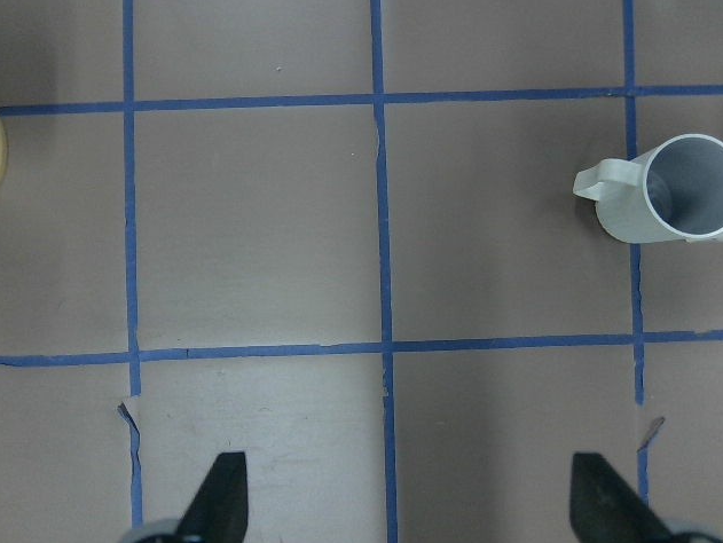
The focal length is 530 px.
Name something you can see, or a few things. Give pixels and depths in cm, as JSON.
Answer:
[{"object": "cup", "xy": [681, 197], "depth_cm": 48.5}]

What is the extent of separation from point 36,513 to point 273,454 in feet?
0.76

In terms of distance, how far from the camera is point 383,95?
513 millimetres

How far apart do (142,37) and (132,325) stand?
0.912 feet

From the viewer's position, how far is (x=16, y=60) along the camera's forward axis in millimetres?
512

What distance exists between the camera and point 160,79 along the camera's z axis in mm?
512

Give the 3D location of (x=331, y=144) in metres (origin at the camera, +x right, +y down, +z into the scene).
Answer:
(-0.029, -0.122, 0.511)

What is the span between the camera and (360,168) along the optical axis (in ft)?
1.68

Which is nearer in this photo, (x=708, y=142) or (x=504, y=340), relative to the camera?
(x=708, y=142)

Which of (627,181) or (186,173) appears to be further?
(186,173)

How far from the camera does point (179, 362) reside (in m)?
0.51

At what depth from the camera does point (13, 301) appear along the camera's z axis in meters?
0.51

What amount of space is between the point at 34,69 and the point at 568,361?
0.58 meters

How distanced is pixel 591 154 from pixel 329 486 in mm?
405

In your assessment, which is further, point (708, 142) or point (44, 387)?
point (44, 387)

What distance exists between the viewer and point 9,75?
0.51 m

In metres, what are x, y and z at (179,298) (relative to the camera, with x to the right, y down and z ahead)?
(-0.174, 0.026, 0.507)

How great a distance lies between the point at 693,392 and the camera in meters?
0.51
